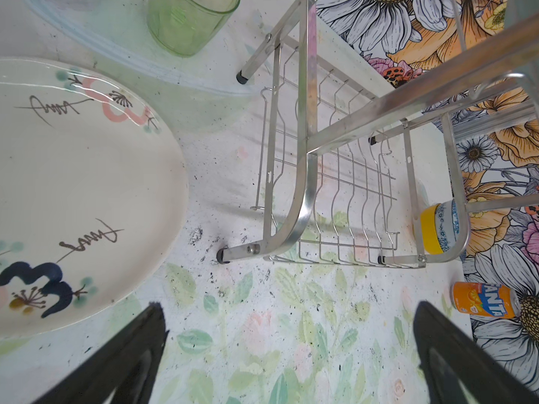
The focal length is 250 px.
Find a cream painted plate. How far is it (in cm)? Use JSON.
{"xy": [63, 177], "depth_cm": 21.2}
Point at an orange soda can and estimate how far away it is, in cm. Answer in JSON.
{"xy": [481, 299], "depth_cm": 55.5}
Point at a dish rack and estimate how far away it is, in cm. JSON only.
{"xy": [306, 152], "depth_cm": 19.0}
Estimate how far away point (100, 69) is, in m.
0.254
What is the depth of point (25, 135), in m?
0.203
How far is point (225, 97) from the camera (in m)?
0.338
